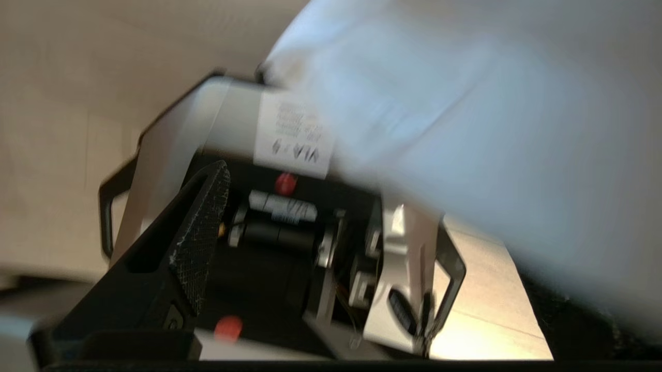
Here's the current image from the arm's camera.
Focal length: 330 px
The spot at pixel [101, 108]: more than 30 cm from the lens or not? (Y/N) Y
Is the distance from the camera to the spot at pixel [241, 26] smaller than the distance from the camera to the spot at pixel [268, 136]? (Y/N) N
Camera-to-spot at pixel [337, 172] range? I'd estimate 47.4 cm.
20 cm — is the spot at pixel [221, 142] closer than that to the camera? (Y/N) N
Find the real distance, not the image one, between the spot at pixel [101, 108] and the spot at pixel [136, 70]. Approximately 12.8 cm.
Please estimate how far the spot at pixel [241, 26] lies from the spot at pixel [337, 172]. Around 36.9 cm, point to point.
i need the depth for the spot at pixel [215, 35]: The spot at pixel [215, 35] sits about 63.9 cm away.
